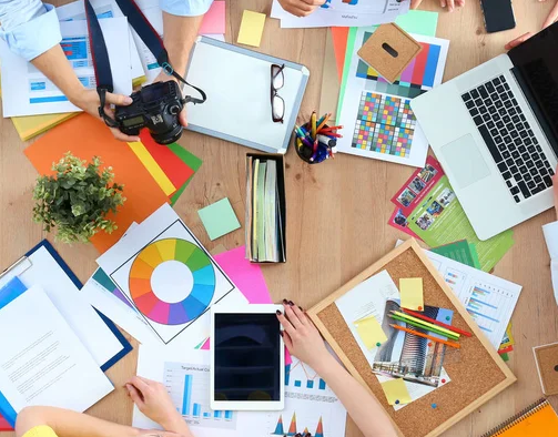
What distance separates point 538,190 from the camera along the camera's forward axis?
1485mm

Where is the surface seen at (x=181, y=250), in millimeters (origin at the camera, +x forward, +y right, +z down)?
(1540, -236, 76)

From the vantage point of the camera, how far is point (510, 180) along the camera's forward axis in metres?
1.49

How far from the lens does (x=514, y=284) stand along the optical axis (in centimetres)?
151

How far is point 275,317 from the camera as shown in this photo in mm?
1530

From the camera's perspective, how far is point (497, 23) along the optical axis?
5.08 feet

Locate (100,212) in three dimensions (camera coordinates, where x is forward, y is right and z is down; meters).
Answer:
(1.45, -0.41, -0.01)

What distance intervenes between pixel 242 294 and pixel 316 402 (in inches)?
12.1

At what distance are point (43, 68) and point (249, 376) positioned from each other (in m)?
0.89

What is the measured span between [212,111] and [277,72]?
18 centimetres

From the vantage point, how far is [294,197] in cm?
154

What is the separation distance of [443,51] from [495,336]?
2.28ft

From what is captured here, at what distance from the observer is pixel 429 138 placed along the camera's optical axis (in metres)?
1.52

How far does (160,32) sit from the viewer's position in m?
1.58

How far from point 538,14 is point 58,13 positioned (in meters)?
1.19

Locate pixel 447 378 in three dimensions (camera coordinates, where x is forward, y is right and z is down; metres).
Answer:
(1.48, 0.39, 0.37)

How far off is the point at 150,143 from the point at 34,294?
0.46 meters

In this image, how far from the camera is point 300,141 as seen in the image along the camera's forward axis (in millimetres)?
1506
